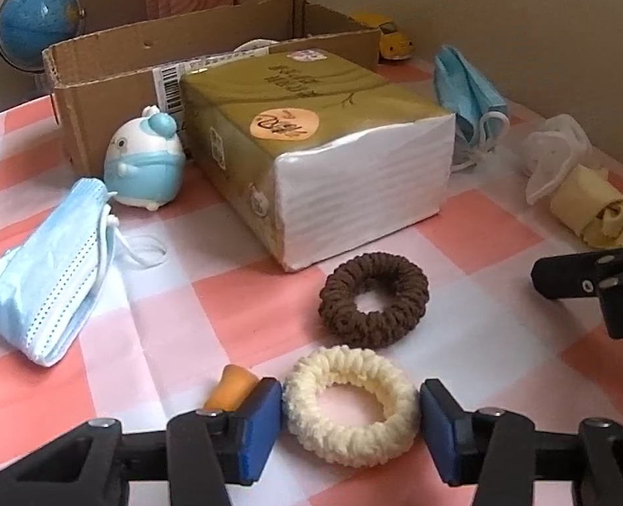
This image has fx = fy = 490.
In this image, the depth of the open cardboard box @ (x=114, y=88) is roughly 26 cm.
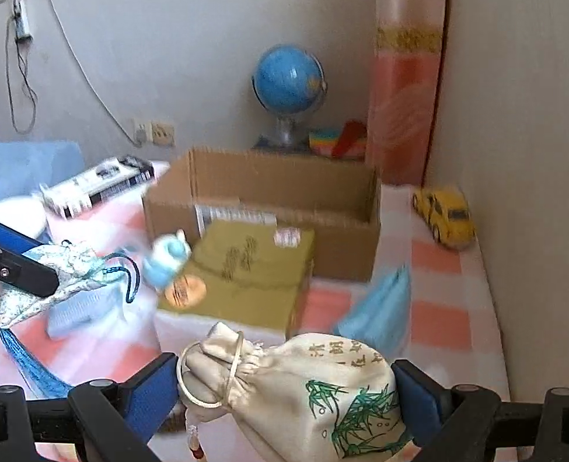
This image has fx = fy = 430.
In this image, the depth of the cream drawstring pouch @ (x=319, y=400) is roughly 11 cm.
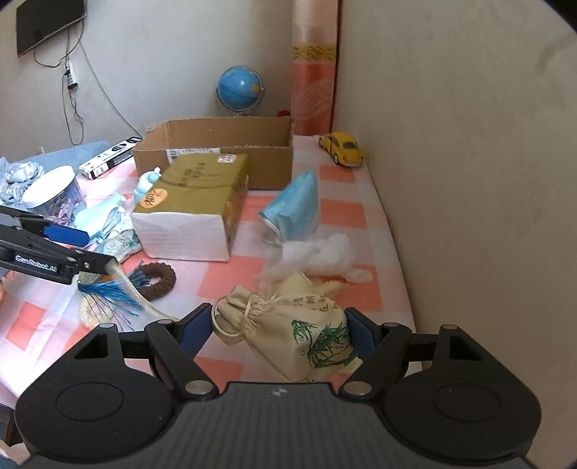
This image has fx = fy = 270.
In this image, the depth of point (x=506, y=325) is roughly 11 cm.
